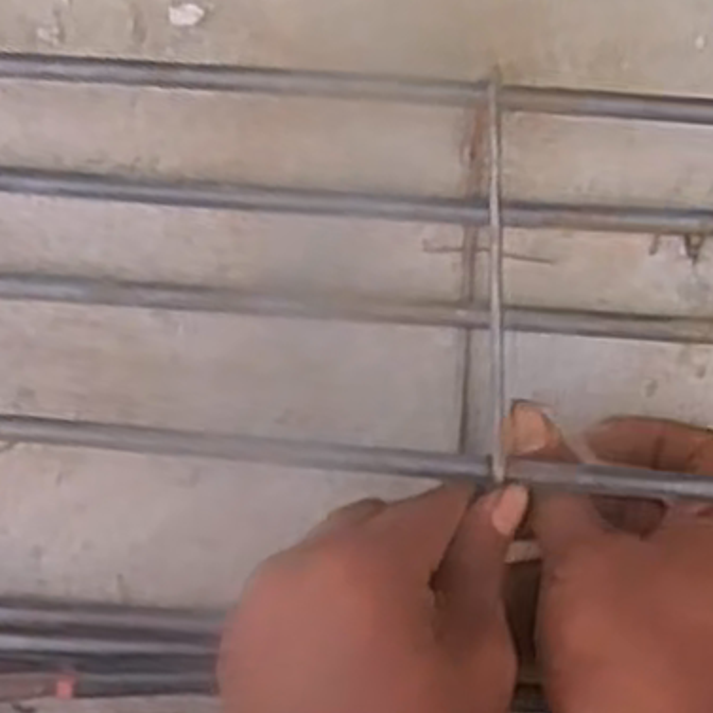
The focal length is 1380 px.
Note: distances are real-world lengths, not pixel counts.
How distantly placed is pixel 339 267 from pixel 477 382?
0.224 ft

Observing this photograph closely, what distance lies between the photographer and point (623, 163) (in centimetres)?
52.2

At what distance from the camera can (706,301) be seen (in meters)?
0.52

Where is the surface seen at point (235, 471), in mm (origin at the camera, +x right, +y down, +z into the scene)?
(-46, 45, 536)

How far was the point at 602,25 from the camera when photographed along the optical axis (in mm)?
523

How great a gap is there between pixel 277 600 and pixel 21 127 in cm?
24.5

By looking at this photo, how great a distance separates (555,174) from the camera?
521 millimetres

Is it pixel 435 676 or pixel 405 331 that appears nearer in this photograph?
pixel 435 676

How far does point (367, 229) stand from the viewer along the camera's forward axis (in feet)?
1.74

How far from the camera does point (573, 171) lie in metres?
0.52

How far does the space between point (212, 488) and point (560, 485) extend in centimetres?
14.7

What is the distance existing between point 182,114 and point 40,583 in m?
0.19

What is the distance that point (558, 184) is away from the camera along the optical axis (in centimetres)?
52.1

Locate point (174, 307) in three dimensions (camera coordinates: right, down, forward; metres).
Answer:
(-0.068, -0.018, 0.532)

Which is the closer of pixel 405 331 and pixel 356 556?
pixel 356 556

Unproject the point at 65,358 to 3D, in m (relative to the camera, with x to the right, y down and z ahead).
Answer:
(-0.111, 0.001, 0.545)

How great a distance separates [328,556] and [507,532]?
0.08 m

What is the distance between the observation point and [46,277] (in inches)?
21.11

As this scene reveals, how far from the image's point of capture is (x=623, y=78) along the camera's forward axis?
1.713 ft

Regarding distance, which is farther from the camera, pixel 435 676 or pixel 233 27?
pixel 233 27

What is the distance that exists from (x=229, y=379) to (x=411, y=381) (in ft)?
0.23
